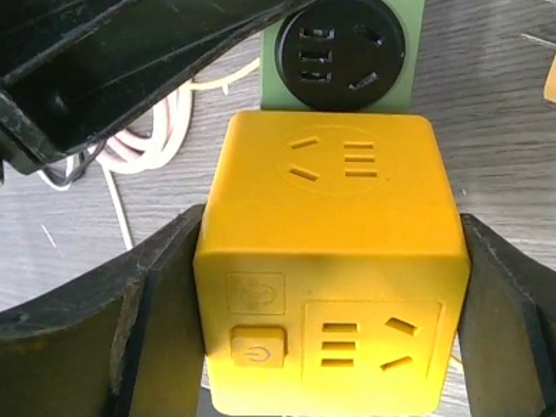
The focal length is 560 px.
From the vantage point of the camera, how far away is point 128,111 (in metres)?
0.134

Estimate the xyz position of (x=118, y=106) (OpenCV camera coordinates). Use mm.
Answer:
(-37, -24, 135)

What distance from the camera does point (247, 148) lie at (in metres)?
0.140

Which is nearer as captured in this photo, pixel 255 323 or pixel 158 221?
pixel 255 323

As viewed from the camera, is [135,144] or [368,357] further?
[135,144]

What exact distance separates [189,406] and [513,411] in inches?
2.50

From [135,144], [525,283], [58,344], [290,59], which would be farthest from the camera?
[135,144]

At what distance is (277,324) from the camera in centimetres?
12.4

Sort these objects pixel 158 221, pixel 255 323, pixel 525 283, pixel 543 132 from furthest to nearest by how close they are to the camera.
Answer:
pixel 158 221 > pixel 543 132 > pixel 255 323 > pixel 525 283

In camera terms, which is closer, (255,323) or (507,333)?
(507,333)

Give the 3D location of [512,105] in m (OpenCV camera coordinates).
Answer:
(0.080, -0.035, 0.182)

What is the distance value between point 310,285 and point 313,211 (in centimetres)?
1.6

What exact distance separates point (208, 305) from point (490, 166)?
122mm

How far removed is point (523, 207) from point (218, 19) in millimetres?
125

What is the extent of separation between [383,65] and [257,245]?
0.068 metres

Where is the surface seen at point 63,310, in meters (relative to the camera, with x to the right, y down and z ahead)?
(-0.030, 0.014, 0.085)

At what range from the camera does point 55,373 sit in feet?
0.217

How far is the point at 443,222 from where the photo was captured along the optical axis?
0.119m

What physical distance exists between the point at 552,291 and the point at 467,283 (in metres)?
0.032

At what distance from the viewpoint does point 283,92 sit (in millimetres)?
160

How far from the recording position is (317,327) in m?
0.124

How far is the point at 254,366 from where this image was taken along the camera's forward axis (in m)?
0.130

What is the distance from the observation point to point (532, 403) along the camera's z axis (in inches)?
3.11
